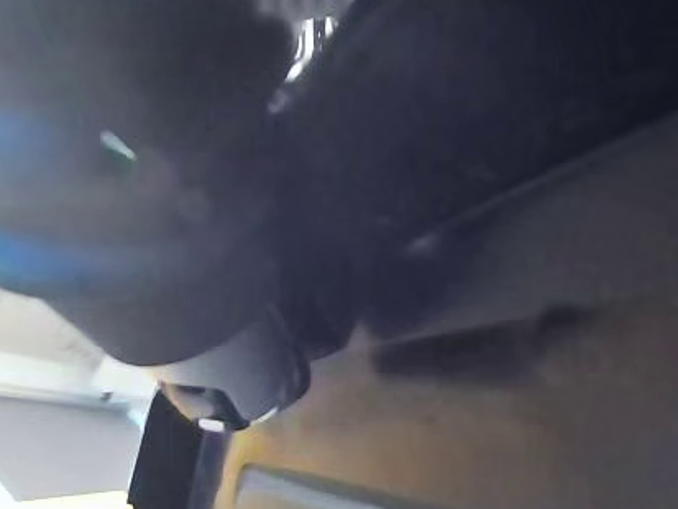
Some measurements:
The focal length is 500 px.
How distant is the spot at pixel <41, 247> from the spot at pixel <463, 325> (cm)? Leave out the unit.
6.3

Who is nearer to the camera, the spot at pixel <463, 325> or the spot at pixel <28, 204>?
spot at pixel <28, 204>

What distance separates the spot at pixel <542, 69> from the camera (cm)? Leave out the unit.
6.8

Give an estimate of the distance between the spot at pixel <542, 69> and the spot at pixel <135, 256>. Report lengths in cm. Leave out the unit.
6.0

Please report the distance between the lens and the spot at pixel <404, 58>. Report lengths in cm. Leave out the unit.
7.4

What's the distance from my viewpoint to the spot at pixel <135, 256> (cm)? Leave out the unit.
6.3

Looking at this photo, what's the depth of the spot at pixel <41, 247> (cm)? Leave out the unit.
5.9

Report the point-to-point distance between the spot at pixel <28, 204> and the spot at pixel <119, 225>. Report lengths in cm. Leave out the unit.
1.0

